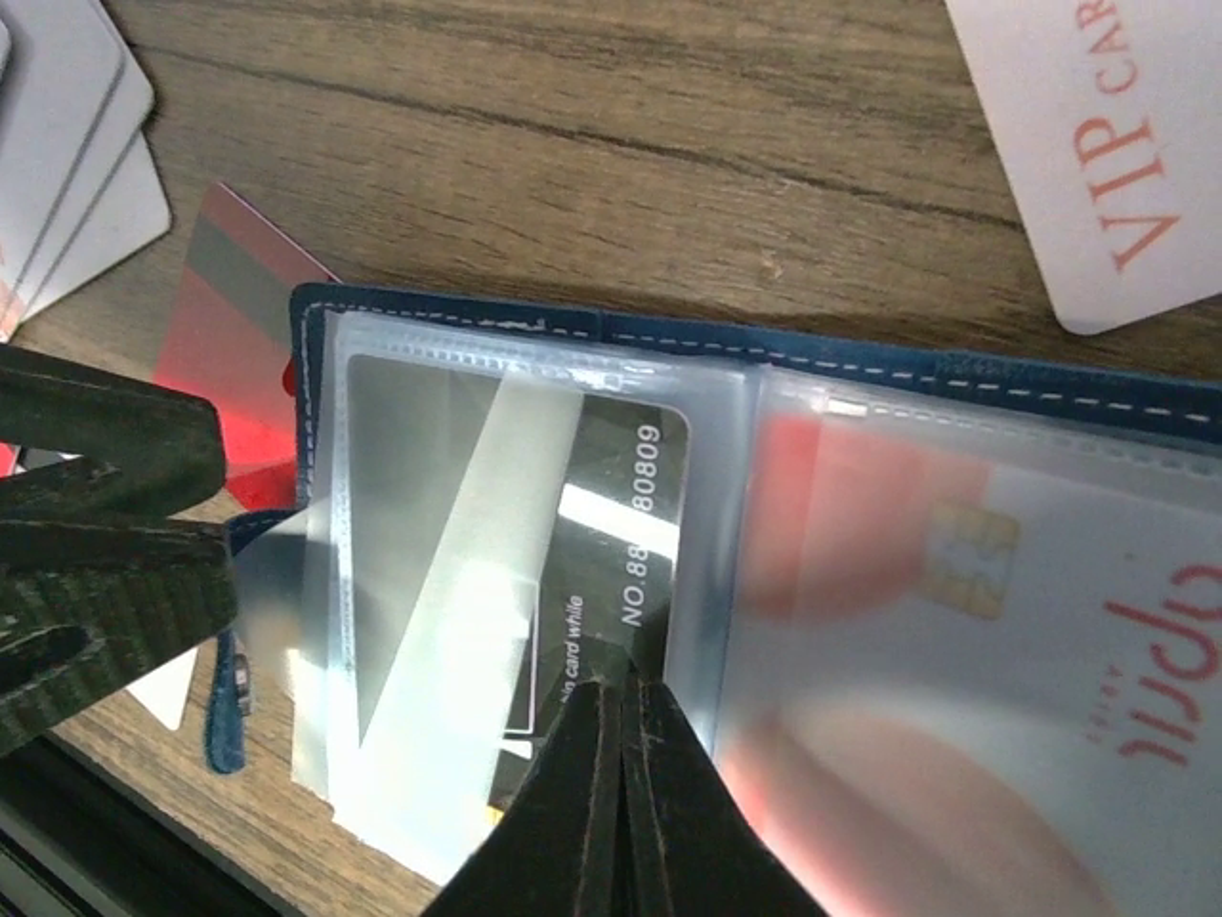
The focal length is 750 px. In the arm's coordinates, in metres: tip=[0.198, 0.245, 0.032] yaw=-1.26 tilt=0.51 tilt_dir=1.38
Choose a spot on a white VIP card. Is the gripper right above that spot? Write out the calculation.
White VIP card: pixel (1108, 155)
Spot straight below the gripper: (634, 711)
Gap right in the picture: about 0.047 m
Gap up in the picture: about 0.068 m
Picture right, in the arm's axes = (cos(yaw), sin(yaw)) = (cos(-1.26), sin(-1.26)) = (0.306, -0.952)
Picture up, in the arm's axes = (-sin(yaw), cos(yaw)) = (0.952, 0.306)
Move = gap right * picture right + gap up * picture up = 0.047 * (0.306, -0.952) + 0.068 * (0.952, 0.306) = (0.079, -0.024) m
New position = tip + move = (0.198, 0.245) + (0.079, -0.024) = (0.277, 0.221) m
Distance to move = sqrt(0.079^2 + (-0.024)^2) = 0.083 m
Lined up (within 0.02 m)? 0.083 >= 0.02, so no
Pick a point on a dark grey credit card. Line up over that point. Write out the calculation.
Dark grey credit card: pixel (615, 505)
Spot straight below the gripper: (634, 711)
Gap right in the picture: about -0.003 m
Gap up in the picture: about 0.028 m
Picture right, in the arm's axes = (cos(yaw), sin(yaw)) = (cos(-1.26), sin(-1.26)) = (0.306, -0.952)
Picture up, in the arm's axes = (-sin(yaw), cos(yaw)) = (0.952, 0.306)
Move = gap right * picture right + gap up * picture up = -0.003 * (0.306, -0.952) + 0.028 * (0.952, 0.306) = (0.026, 0.011) m
New position = tip + move = (0.198, 0.245) + (0.026, 0.011) = (0.224, 0.256) m
Distance to move = sqrt(0.026^2 + 0.011^2) = 0.028 m
Lined up already (within 0.02 m)? 0.028 >= 0.02, so no
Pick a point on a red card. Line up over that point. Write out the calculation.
Red card: pixel (226, 375)
Spot straight below the gripper: (634, 711)
Gap right in the picture: about -0.093 m
Gap up in the picture: about 0.039 m
Picture right, in the arm's axes = (cos(yaw), sin(yaw)) = (cos(-1.26), sin(-1.26)) = (0.306, -0.952)
Picture up, in the arm's axes = (-sin(yaw), cos(yaw)) = (0.952, 0.306)
Move = gap right * picture right + gap up * picture up = -0.093 * (0.306, -0.952) + 0.039 * (0.952, 0.306) = (0.009, 0.100) m
New position = tip + move = (0.198, 0.245) + (0.009, 0.100) = (0.207, 0.345) m
Distance to move = sqrt(0.009^2 + 0.100^2) = 0.100 m
Lined up already (within 0.02 m)? 0.100 >= 0.02, so no
